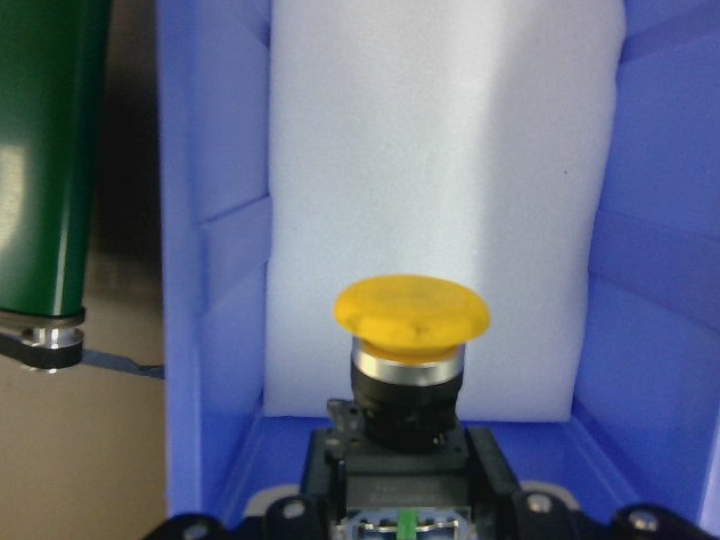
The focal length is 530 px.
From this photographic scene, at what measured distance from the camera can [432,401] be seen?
5.31 inches

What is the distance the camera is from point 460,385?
143 millimetres

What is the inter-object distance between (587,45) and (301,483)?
241 millimetres

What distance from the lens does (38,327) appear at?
0.250 metres

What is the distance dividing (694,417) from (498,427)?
111 mm

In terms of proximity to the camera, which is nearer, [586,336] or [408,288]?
[408,288]

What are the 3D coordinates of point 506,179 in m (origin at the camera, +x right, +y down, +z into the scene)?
(0.074, -0.046, 0.269)

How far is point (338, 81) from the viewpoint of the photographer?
10.32 inches

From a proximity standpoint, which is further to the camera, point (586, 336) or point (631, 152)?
point (586, 336)

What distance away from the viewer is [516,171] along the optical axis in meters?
0.268

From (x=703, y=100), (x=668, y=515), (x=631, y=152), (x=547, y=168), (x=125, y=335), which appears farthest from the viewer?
(x=125, y=335)

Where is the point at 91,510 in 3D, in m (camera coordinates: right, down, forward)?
(-0.179, 0.161, 0.352)

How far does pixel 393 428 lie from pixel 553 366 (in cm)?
18.1

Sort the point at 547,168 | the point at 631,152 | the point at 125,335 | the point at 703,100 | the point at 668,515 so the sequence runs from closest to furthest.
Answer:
the point at 668,515
the point at 703,100
the point at 631,152
the point at 547,168
the point at 125,335

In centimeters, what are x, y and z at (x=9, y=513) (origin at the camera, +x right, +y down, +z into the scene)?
(-23.6, 16.4, 35.4)

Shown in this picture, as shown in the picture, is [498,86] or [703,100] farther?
[498,86]

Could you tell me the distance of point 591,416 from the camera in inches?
10.75

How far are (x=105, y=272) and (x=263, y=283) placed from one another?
0.367 feet

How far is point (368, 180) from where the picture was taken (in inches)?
10.70

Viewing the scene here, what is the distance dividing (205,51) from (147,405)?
0.244 metres

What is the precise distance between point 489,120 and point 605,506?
19.2cm

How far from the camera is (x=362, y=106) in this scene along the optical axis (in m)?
0.265

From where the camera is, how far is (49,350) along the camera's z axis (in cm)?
25.5
